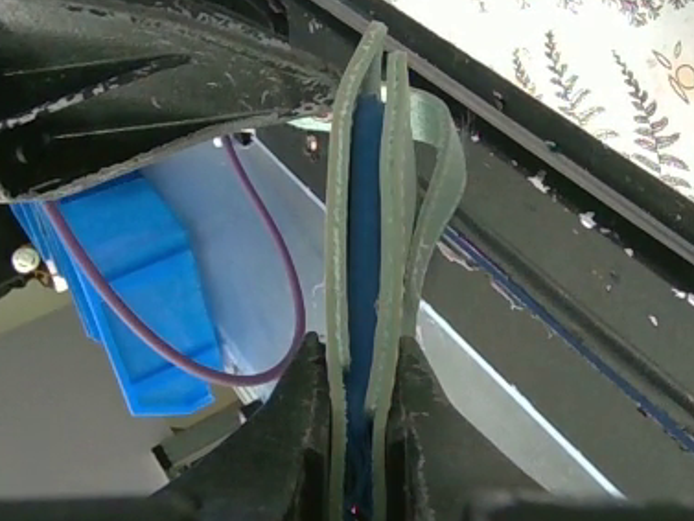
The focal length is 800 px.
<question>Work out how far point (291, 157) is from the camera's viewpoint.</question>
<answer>About 19.7 in.</answer>
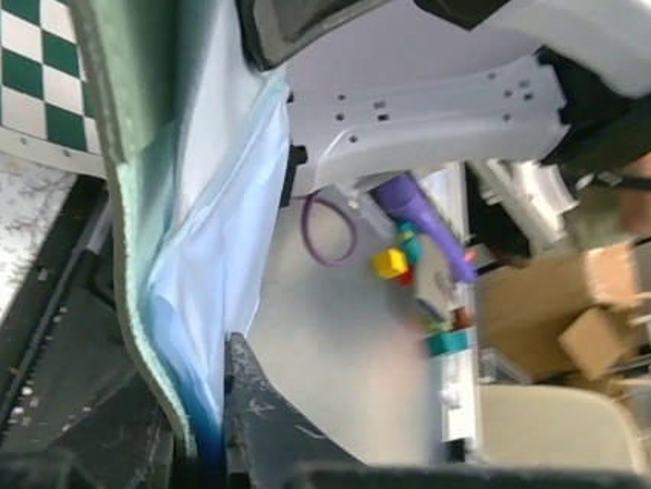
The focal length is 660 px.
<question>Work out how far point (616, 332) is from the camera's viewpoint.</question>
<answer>About 128.1 in.</answer>
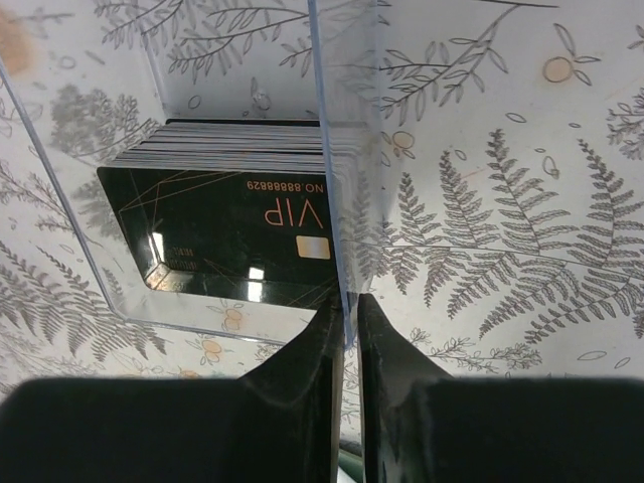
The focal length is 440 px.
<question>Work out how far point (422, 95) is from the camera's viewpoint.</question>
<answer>About 6.0 in.</answer>
